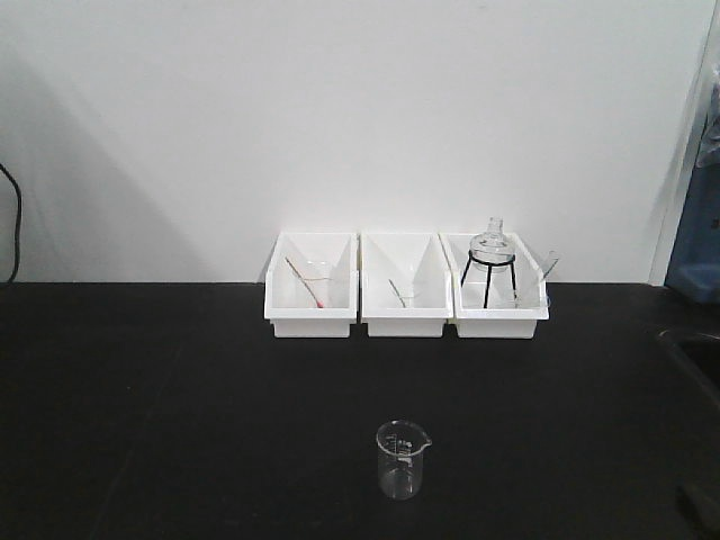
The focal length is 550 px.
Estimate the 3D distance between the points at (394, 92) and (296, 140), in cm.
20.0
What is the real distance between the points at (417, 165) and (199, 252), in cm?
46.9
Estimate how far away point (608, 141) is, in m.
1.043
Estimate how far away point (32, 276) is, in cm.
113.5
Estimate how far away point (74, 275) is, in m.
1.145
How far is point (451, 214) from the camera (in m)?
1.088
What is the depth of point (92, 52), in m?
0.971
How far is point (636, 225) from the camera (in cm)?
110.8
